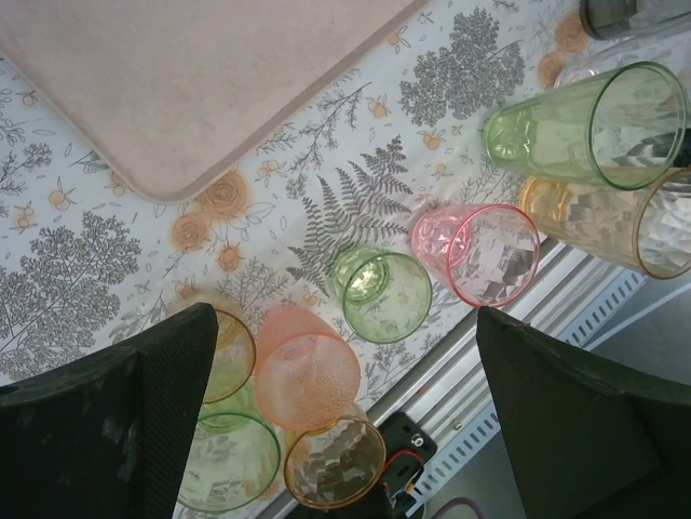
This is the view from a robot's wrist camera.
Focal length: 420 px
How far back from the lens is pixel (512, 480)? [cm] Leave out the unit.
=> 51.0
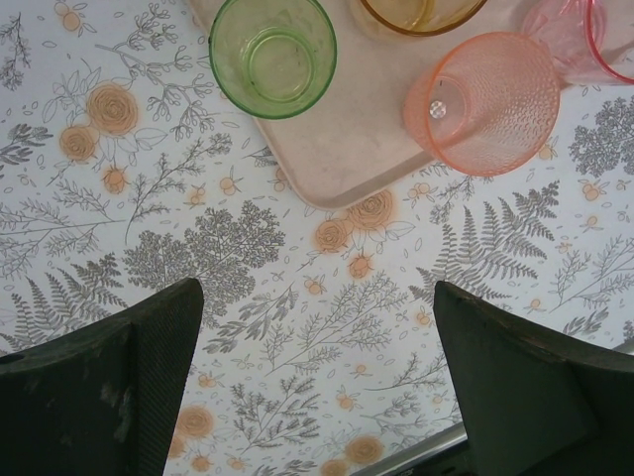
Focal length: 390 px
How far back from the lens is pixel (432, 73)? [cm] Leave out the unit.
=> 21.3
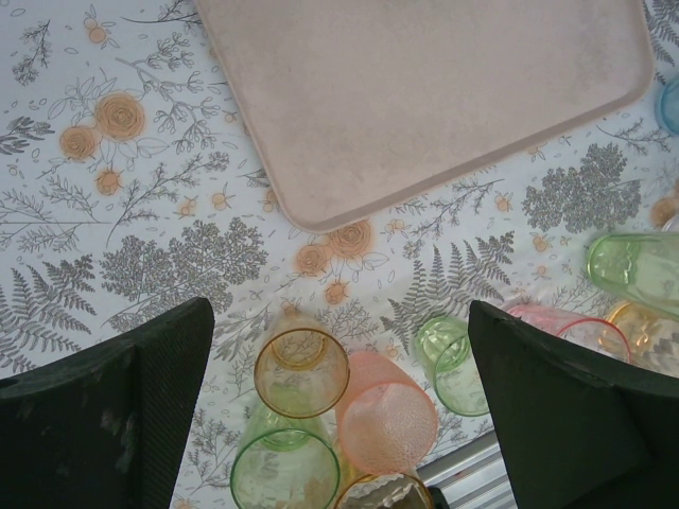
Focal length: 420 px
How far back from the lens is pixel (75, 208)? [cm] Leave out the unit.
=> 35.2
